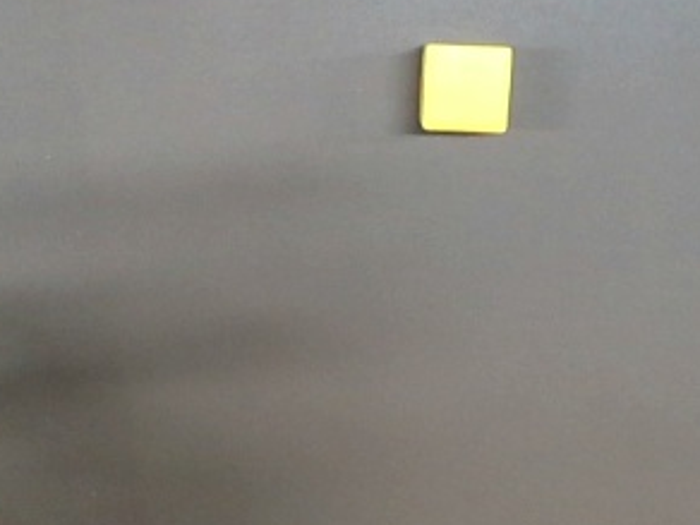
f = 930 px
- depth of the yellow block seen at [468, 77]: 54.6 cm
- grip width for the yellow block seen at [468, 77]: 5.2 cm
